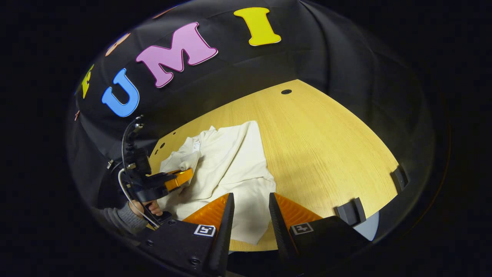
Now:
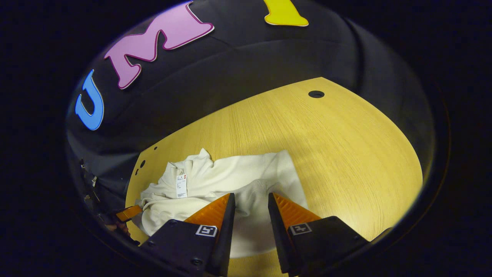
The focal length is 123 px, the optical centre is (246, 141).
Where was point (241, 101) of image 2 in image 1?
[237, 99]
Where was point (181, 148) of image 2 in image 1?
[196, 129]
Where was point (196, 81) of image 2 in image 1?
[208, 86]
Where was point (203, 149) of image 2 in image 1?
[211, 126]
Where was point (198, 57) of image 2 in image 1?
[209, 71]
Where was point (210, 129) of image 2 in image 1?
[217, 116]
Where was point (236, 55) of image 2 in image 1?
[233, 70]
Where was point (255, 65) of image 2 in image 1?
[245, 75]
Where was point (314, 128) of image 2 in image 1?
[275, 110]
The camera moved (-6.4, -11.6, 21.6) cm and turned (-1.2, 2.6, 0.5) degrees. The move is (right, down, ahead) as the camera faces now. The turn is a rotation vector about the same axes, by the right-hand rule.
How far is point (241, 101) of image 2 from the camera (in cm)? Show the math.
Match in image 1: (237, 99)
Lens distortion: too large to triangulate
Estimated depth ≈ 45.7 cm
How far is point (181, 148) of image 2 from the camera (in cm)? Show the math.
Match in image 1: (196, 129)
Lens distortion: too large to triangulate
Estimated depth ≈ 40.3 cm
